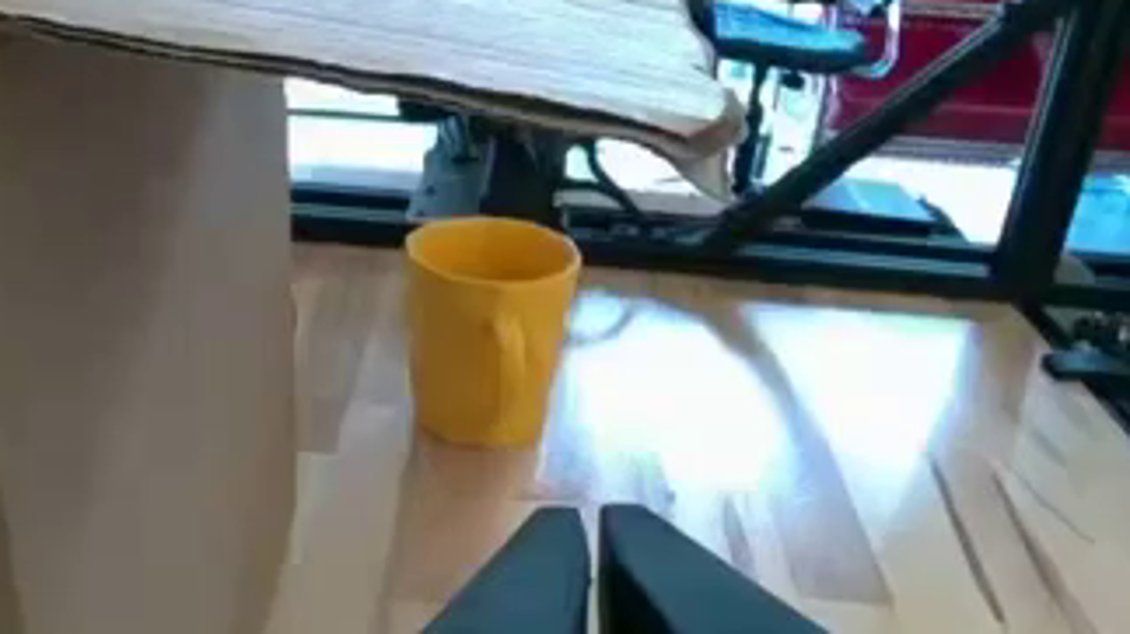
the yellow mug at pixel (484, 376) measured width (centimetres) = 7
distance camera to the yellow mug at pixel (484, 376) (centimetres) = 55
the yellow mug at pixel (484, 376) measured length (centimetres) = 11
